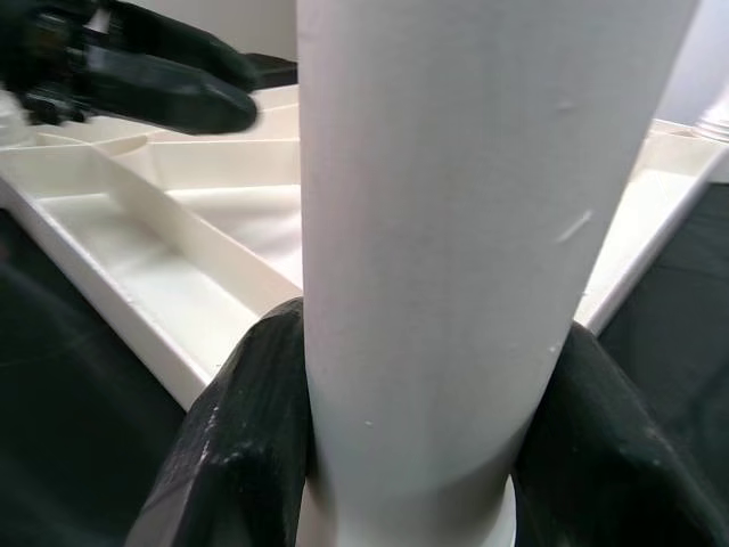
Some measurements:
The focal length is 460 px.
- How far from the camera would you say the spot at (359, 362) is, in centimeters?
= 5.8
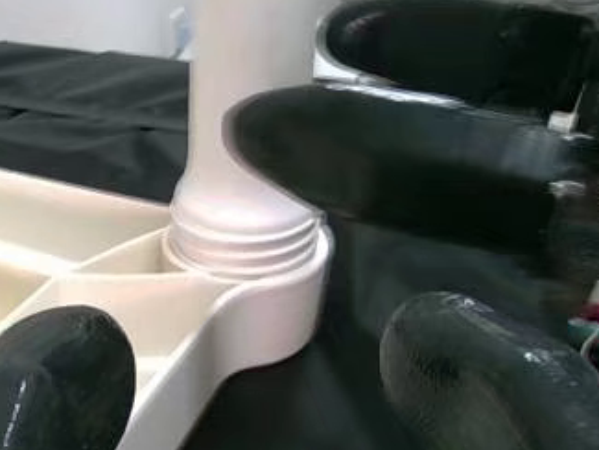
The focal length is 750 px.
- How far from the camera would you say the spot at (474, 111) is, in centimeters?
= 14.1
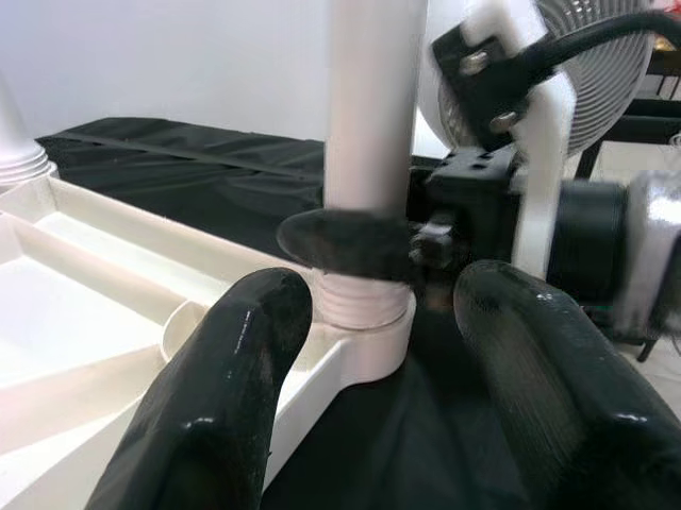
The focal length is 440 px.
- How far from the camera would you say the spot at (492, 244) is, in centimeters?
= 14.3
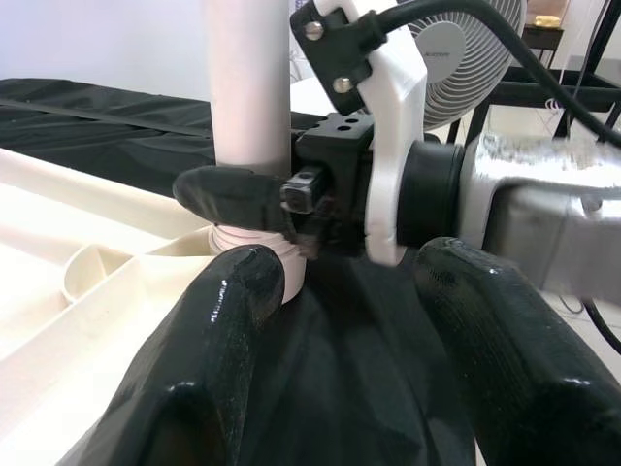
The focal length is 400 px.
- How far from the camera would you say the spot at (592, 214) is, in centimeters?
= 11.6
